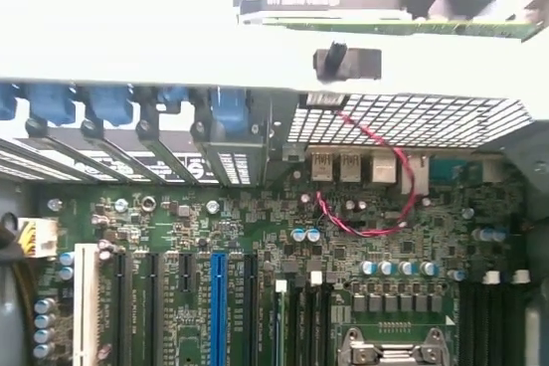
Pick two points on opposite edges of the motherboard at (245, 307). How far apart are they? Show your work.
True size ≈ 28.9 cm
Opposite edges: (39, 329), (488, 282)
Size in pixels = √((488 - 39)² + (329 - 282)²) = 451 px
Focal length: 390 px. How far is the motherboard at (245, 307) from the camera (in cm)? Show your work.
Distance from the camera = focal length × true size / size in pixels = 390 × 28.9 / 451 = 25.0 cm
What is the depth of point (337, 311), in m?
0.262
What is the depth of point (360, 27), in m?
0.204
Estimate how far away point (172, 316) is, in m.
0.255
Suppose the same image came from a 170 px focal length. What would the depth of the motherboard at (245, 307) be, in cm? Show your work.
Distance from the camera = focal length × true size / size in pixels = 170 × 28.9 / 451 = 10.9 cm
